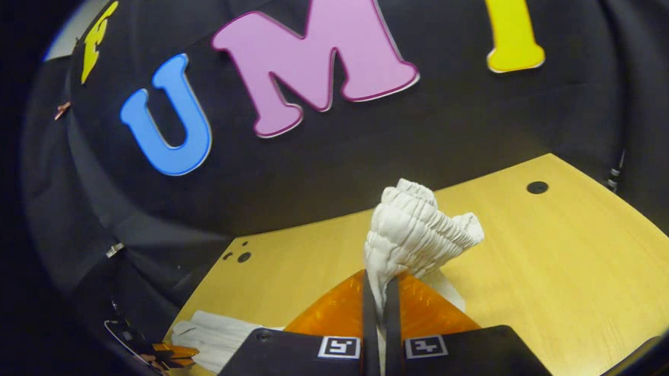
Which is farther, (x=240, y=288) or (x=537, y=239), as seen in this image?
(x=240, y=288)

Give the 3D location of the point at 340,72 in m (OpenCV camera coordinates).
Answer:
(0.004, -0.244, 0.410)

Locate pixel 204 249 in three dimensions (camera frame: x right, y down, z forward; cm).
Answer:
(-49.5, 26.5, 79.1)

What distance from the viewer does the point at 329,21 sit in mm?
346

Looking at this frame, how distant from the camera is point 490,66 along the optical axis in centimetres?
36.8

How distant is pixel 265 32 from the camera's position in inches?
14.34

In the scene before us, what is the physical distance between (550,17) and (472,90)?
0.343m

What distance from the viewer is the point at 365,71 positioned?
40.4 centimetres

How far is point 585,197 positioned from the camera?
300 mm

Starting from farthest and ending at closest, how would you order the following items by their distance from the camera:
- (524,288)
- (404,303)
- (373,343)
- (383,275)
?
(524,288) > (383,275) > (404,303) > (373,343)

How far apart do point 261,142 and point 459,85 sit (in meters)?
0.452

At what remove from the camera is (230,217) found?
0.699 metres

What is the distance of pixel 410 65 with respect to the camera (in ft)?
1.277

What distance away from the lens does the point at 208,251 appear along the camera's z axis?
0.795 meters

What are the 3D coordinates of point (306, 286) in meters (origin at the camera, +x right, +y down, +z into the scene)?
(-0.071, 0.253, 0.509)

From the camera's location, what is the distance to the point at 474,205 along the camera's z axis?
19.34 inches

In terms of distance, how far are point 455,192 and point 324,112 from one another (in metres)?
0.399

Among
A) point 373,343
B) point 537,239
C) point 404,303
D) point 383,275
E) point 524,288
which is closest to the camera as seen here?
point 373,343

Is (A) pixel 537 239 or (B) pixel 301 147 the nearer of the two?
(A) pixel 537 239

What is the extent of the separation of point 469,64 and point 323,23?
0.306 meters

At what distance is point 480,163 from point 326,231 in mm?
474

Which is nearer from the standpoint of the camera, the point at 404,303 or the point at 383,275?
the point at 404,303

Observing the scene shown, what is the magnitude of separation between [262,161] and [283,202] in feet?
0.500
